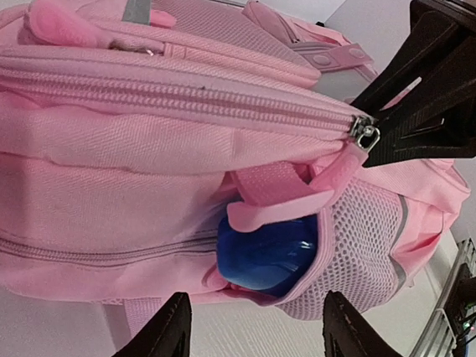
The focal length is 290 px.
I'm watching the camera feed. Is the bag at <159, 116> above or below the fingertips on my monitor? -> above
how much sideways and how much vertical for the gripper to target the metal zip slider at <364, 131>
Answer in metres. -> right by 0.039 meters, up by 0.052 meters
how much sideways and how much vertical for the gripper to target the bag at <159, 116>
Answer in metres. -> left by 0.028 meters, up by 0.066 meters
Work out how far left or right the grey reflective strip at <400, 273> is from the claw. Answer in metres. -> right by 0.087 meters
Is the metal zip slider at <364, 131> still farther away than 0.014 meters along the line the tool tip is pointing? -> yes
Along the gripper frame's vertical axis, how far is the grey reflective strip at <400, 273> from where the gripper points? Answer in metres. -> down by 0.043 meters
